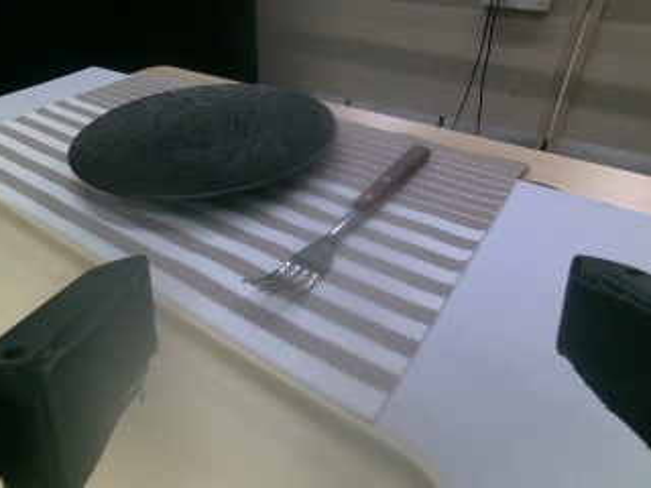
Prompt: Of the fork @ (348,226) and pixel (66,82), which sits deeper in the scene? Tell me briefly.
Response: When the fork @ (348,226) and pixel (66,82) are compared by camera distance, the farther is pixel (66,82).

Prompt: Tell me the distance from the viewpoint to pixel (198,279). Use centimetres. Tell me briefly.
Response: Pixel (198,279) is at a depth of 24.6 cm.

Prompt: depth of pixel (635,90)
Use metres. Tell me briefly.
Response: The distance from the camera to pixel (635,90) is 1.161 m.

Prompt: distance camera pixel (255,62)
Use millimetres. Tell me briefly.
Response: The camera is separated from pixel (255,62) by 1334 mm.

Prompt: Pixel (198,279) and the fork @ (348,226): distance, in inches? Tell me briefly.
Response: A string stretched from pixel (198,279) to the fork @ (348,226) would measure 3.9 in.

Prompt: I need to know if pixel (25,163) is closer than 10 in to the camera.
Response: Nope

